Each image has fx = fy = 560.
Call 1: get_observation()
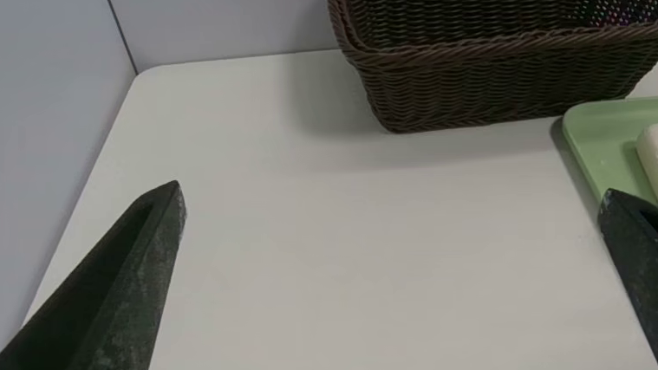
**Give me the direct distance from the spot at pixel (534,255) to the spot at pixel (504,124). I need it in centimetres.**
Approximately 16.1 centimetres.

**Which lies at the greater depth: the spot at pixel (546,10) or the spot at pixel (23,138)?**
the spot at pixel (546,10)

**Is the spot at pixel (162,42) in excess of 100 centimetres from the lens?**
no

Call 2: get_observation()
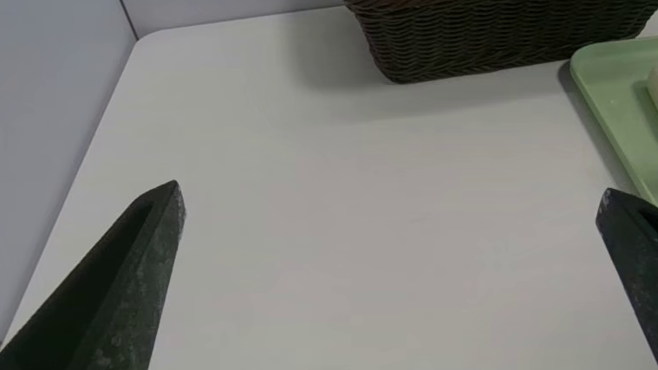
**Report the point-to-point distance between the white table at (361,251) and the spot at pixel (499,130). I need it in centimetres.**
Looks like 16.0 centimetres.

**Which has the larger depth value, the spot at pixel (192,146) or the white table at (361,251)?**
The spot at pixel (192,146) is deeper.

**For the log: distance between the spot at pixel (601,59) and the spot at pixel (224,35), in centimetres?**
Straight line: 38.6 centimetres.

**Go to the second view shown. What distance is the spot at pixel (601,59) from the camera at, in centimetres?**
The depth is 48.0 centimetres.

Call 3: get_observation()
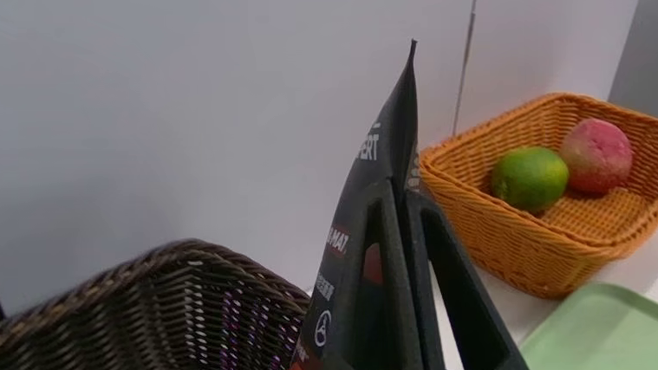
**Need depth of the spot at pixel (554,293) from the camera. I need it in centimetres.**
Its depth is about 45.7 centimetres.

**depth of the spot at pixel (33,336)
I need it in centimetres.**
29.4 centimetres or so.

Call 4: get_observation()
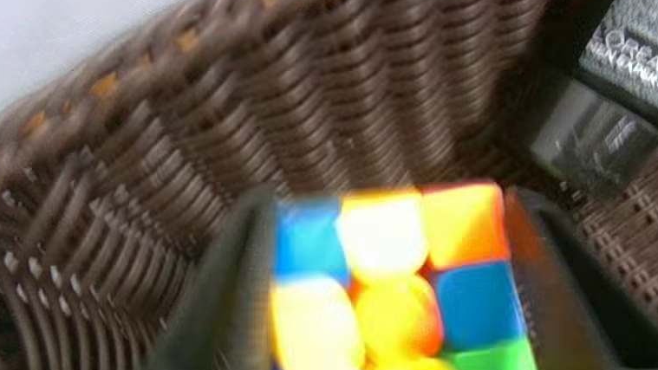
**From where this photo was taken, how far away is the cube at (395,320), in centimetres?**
Its depth is about 12.5 centimetres.

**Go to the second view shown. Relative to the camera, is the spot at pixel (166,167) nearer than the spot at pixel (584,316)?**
no

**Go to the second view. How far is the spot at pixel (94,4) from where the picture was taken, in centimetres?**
57.0 centimetres or so.

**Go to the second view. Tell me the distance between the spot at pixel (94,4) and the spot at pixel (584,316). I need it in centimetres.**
Around 52.3 centimetres.

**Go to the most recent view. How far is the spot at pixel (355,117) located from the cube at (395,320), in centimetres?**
6.5 centimetres or so.

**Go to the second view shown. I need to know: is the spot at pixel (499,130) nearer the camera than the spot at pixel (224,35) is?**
yes

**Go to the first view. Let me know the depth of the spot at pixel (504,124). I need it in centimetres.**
Roughly 51.1 centimetres.

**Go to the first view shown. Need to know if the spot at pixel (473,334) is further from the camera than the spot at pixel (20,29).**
no

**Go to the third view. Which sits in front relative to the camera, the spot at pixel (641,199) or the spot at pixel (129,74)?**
Pretty sure it's the spot at pixel (129,74).

